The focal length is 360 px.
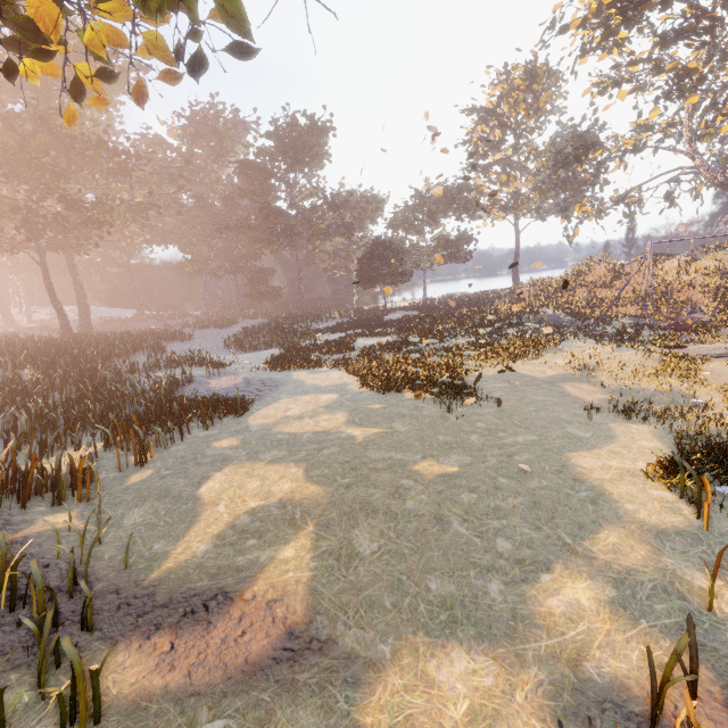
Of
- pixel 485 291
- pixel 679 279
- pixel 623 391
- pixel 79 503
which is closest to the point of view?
pixel 79 503

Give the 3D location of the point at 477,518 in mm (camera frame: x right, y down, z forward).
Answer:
(2170, 2956, 6980)

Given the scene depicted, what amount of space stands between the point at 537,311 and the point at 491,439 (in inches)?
1014

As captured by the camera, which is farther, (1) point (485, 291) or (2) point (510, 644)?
(1) point (485, 291)

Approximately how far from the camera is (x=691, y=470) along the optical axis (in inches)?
249

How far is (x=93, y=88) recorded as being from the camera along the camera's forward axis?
296 inches

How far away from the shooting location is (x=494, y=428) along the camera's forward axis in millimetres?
10688

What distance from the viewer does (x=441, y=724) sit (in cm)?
385

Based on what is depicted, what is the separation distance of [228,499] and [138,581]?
8.19 feet

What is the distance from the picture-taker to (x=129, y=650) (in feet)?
15.2

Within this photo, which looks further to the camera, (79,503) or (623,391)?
(623,391)

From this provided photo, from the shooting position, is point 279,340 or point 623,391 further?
point 279,340

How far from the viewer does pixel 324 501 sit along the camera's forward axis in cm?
786

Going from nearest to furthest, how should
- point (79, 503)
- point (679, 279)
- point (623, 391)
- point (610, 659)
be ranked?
1. point (610, 659)
2. point (79, 503)
3. point (623, 391)
4. point (679, 279)

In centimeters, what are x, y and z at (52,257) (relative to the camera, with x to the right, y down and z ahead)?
(-4955, -1694, 5797)

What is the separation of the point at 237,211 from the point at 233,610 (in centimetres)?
6438

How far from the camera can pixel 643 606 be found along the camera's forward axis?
4988mm

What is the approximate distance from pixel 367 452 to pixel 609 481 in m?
5.52

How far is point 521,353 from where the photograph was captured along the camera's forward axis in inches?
743

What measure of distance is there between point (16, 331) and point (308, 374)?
52.9 m

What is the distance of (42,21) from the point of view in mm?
5488

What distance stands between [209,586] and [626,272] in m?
45.3

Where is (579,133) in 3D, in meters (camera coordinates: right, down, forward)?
(32.61, -34.84, 55.06)
